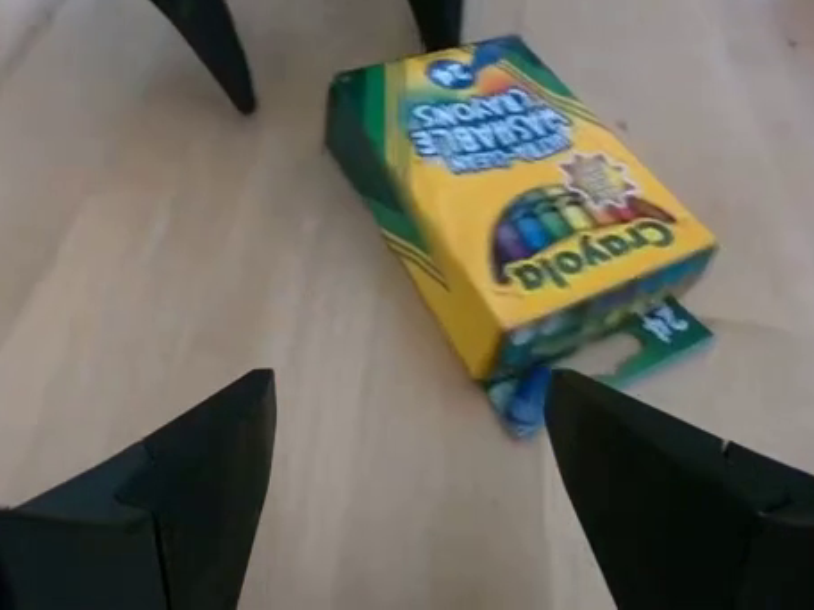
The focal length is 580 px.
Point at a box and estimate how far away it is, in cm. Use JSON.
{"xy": [543, 238], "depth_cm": 14.5}
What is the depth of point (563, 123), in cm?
17.3
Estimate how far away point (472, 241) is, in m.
0.141
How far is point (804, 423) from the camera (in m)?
0.152
